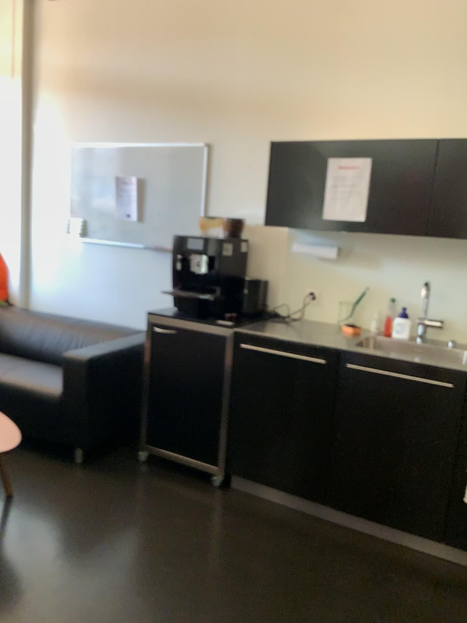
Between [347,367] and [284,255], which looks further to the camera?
[284,255]

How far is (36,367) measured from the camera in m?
3.29

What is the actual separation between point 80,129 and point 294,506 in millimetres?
2962

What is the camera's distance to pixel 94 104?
376cm

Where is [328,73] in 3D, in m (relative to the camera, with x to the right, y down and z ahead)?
(0.52, -1.32, 2.94)

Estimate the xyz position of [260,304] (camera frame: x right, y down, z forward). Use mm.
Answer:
(159, -34, 3252)

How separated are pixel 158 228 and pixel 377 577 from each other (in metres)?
2.44

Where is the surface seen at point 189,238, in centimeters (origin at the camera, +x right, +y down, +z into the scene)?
(-27, -42, 313)

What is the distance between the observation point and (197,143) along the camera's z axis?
339cm

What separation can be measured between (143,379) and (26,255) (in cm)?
183

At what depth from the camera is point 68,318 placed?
4121 millimetres

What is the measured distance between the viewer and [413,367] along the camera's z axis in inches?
90.1

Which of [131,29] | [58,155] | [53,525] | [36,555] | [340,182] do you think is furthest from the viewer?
[58,155]

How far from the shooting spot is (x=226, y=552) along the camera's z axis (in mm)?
2303

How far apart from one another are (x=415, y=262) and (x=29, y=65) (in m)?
3.23

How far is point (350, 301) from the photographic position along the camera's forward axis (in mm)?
3029

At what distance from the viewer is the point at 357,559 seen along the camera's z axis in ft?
7.62

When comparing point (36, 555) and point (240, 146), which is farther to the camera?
point (240, 146)

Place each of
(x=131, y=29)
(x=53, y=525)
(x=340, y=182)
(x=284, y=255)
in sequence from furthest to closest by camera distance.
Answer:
(x=131, y=29), (x=284, y=255), (x=340, y=182), (x=53, y=525)

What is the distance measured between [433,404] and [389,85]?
1677mm

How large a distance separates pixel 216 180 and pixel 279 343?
1.29 m

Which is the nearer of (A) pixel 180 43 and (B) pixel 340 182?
(B) pixel 340 182

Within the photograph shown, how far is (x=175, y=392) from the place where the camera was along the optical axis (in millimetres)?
2961
